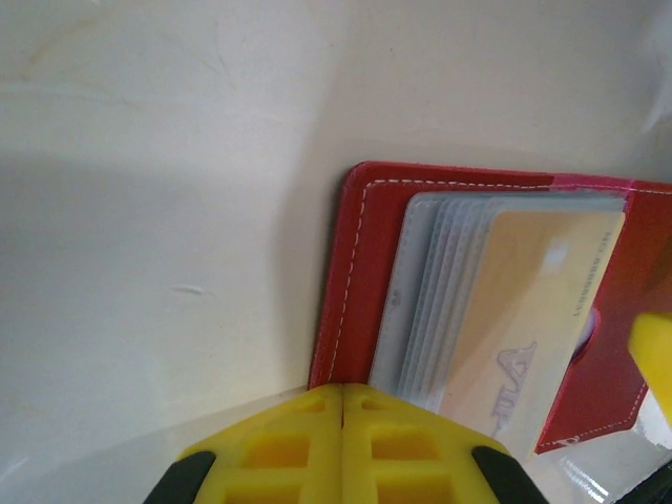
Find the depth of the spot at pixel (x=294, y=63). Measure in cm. 6.3 cm
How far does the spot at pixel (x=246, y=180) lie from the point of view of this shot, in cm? 6.6 cm
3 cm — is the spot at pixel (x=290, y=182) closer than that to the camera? No
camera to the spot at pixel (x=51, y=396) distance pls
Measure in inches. 2.5 in
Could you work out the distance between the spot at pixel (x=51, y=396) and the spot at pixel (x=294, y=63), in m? 0.063 m
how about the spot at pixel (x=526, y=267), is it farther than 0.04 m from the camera Yes
